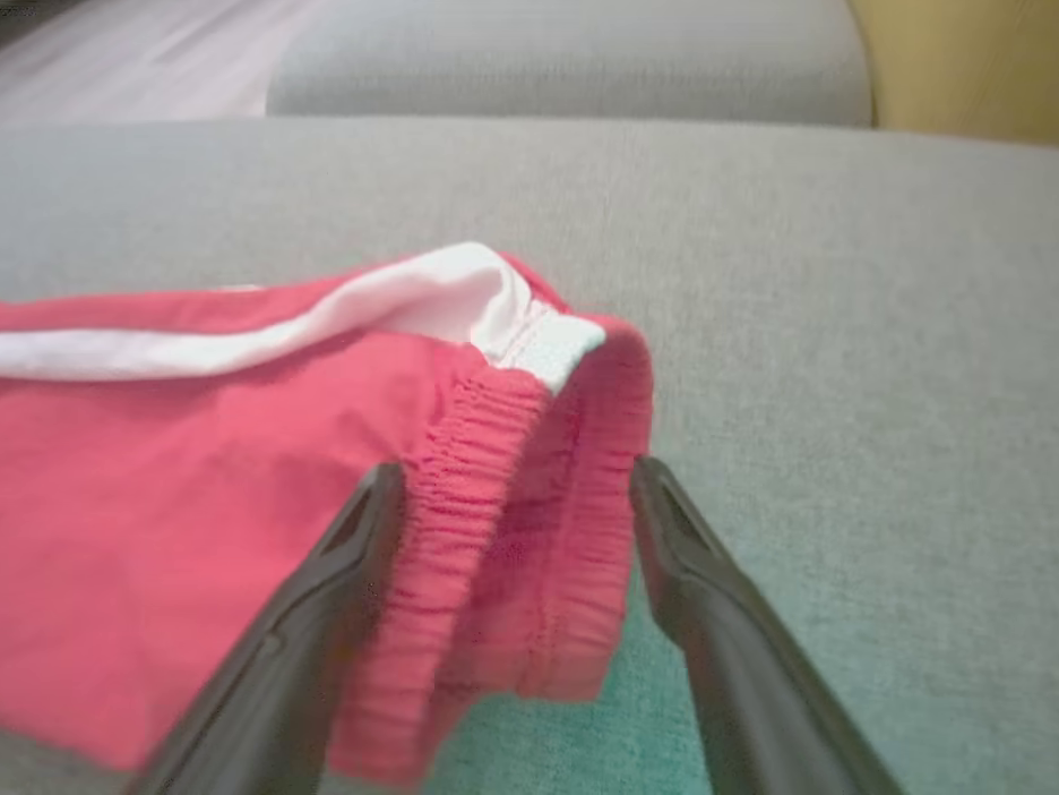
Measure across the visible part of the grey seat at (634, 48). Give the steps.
Real span ≈ 51.3 cm
Endpoints: (294, 41), (862, 53)
Span in pixels = √((862 − 294)² + (53 − 41)²) = 568 px
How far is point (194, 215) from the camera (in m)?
0.280
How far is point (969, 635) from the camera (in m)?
0.134
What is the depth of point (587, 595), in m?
0.119
